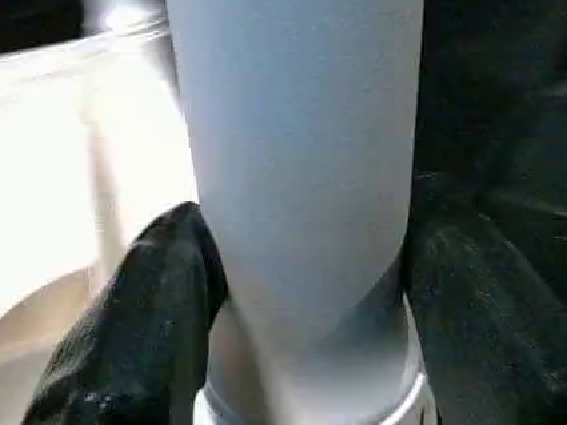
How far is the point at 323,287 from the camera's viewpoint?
71mm

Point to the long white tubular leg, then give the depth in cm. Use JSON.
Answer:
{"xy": [292, 100], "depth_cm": 5.8}

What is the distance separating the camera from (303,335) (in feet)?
0.24

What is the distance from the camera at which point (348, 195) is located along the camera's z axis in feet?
0.21

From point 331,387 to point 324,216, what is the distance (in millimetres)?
29

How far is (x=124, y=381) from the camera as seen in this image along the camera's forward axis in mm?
48

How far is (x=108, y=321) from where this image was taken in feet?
0.18

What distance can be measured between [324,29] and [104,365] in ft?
0.13

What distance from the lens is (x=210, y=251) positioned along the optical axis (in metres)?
0.07

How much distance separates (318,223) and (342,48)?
22 millimetres

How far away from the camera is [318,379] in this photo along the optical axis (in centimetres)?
7.8

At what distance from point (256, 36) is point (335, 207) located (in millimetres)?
23

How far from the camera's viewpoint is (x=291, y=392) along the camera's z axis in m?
0.08

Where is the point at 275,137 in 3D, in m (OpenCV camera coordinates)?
(-0.001, -0.009, 0.060)

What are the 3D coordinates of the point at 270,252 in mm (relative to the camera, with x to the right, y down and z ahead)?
(-2, 5, 68)
